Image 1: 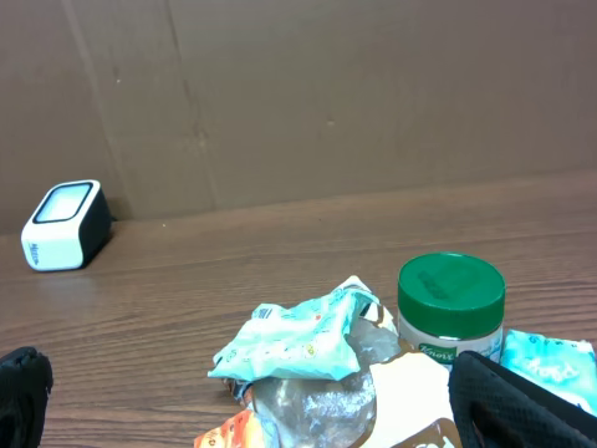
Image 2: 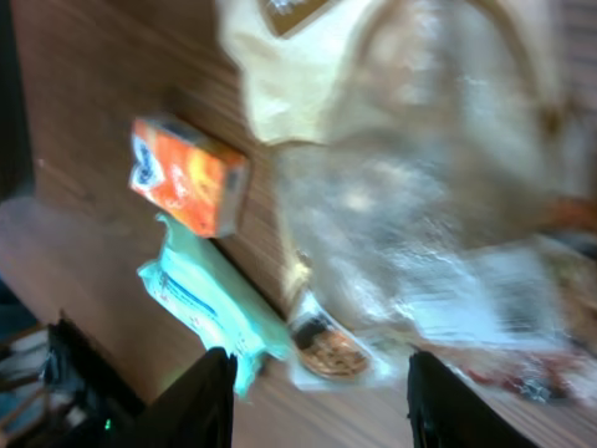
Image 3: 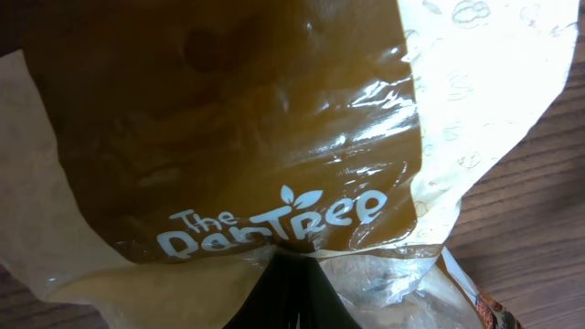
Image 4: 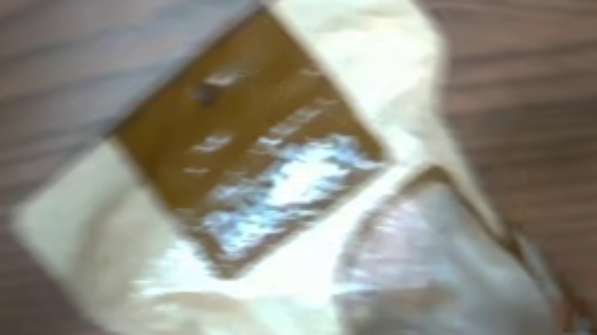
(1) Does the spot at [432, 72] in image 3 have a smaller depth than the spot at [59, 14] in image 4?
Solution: yes
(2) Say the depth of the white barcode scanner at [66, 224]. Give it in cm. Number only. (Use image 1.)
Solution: 51.0
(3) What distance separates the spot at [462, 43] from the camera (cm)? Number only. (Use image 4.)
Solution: 28.6
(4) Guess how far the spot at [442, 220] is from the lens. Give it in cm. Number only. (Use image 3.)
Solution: 11.8
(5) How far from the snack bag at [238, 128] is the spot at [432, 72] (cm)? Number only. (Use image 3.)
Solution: 6.4
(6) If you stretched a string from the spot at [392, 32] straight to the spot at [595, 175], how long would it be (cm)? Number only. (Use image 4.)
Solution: 10.8
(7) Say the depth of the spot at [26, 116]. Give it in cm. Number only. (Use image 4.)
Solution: 23.9
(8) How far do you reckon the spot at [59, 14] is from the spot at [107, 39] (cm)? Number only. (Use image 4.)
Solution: 1.7
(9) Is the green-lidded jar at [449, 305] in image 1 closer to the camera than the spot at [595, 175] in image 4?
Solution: yes
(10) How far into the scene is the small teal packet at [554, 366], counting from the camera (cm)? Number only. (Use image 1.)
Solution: 27.2
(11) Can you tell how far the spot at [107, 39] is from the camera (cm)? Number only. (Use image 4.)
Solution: 24.5
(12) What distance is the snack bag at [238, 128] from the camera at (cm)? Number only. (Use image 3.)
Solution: 8.3
